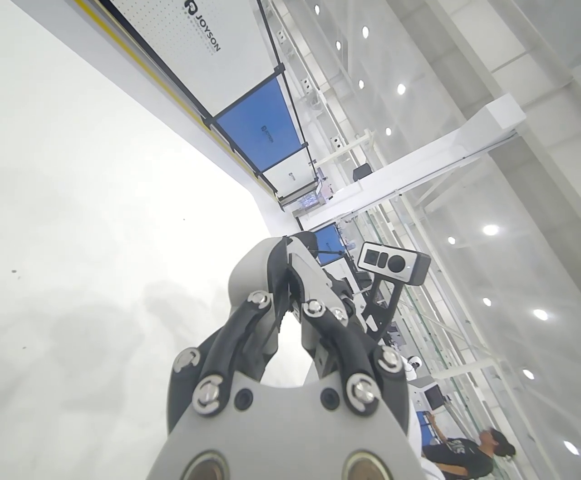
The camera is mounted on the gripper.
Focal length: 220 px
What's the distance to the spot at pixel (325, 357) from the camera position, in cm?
Depth: 8.1 cm.
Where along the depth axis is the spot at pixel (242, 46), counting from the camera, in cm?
Depth: 152.8 cm.
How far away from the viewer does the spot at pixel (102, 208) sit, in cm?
I'd say 21.0 cm.
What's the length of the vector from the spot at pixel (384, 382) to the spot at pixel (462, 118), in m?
About 3.718 m, straight-line.
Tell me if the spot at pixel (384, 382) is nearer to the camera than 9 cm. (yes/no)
yes
